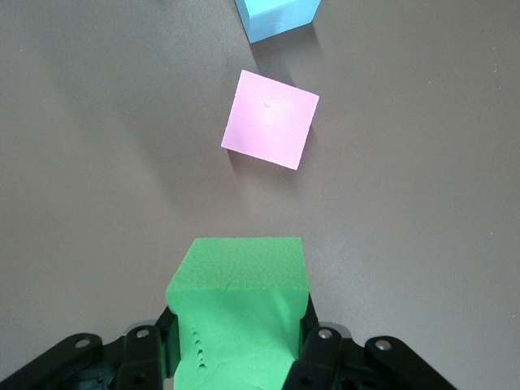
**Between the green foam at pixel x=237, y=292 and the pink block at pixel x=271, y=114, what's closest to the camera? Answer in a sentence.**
It looks like the green foam is nearer.

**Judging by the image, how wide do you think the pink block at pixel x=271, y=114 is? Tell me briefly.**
Best guess: 61 mm.

